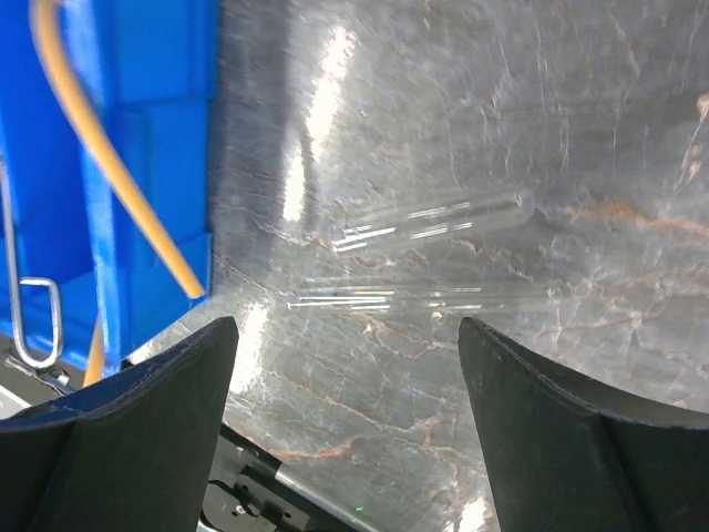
Query: From the image, estimate how long the test tube at <451, 215> really is. No need to be exact.
Result: 11 cm
Query: Edge to edge, how wide is the test tube at <451, 215>? No need to be exact.
Result: 2 cm
